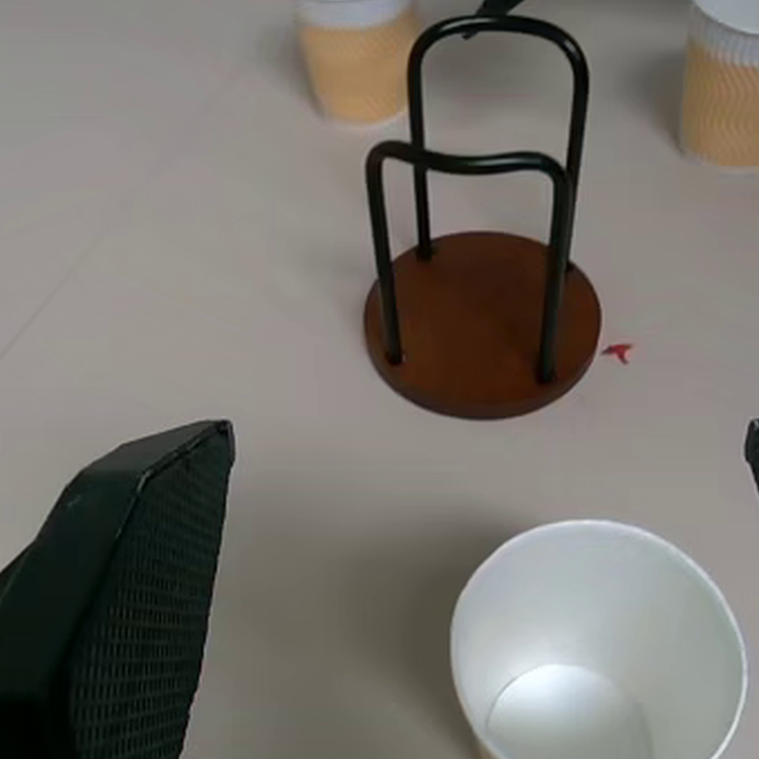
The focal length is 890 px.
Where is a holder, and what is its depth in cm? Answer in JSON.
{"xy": [473, 285], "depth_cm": 39.4}
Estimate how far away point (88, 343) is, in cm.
40.1
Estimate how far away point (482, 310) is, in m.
0.385
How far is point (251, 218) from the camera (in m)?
0.443
